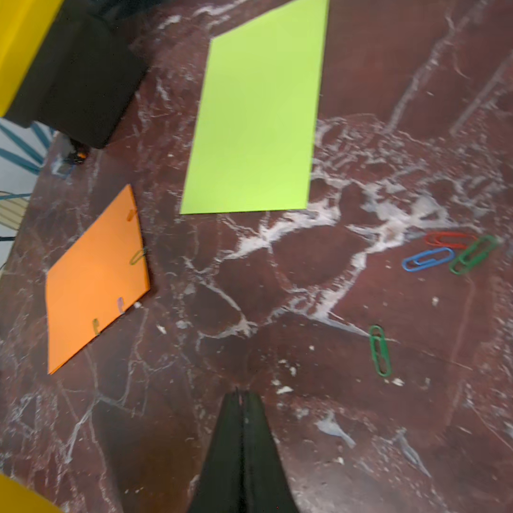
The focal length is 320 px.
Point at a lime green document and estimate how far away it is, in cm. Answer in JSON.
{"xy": [254, 142], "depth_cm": 31.5}
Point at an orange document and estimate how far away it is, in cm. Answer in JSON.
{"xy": [99, 276], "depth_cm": 40.8}
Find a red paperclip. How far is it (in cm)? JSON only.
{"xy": [434, 238], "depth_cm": 20.3}
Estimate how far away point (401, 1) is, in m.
0.259
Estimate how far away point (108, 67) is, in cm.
43.6
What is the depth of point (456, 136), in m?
0.210
